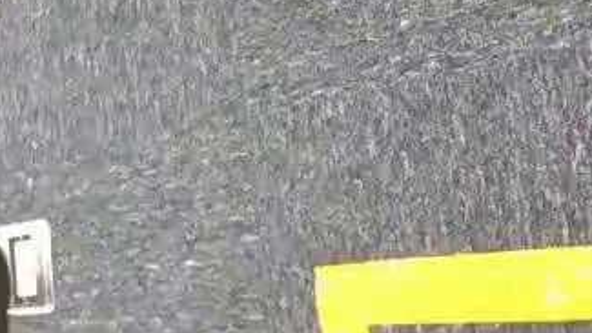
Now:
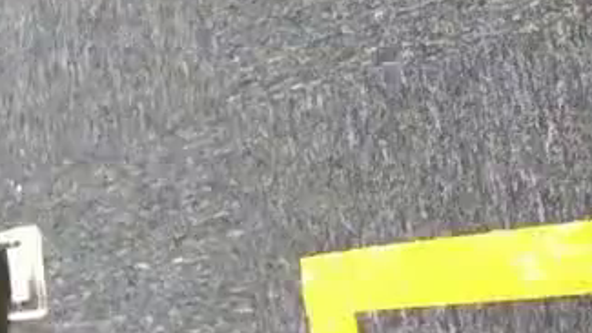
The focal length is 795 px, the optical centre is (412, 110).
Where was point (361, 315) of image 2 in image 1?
[375, 329]
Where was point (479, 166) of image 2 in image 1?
[503, 183]
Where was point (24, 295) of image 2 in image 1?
[32, 291]
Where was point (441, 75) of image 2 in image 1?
[467, 88]
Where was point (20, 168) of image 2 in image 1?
[32, 161]
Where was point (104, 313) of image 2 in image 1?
[112, 313]
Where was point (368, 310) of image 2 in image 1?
[383, 324]
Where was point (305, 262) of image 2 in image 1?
[319, 272]
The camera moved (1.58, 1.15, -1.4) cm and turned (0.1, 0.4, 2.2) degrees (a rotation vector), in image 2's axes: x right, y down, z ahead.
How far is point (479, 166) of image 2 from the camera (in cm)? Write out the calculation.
In image 1: (503, 183)
Lens distortion: small
With the camera's turn undone = (503, 183) rotated by (-0.1, -0.4, -2.2) degrees = (500, 181)
Shift in x = 500 - 479 = 21 px
Pixels from centre = 500 - 412 = 88 px
Depth = (focal length * move right - pixels from centre * move ahead) / shift = (795 * 1.58 - 88 * (-1.4)) / 21 = (1256.1 - (-123.2)) / 21 = 1379.3 / 21 = 65.7 cm
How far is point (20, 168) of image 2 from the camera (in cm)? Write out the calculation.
In image 1: (32, 161)
Lens distortion: small
With the camera's turn undone = (32, 161) rotated by (-0.1, -0.4, -2.2) degrees = (27, 177)
Shift in y = 177 - 168 = 9 px, too small to triangulate
Depth by eye ≈ 102.9 cm
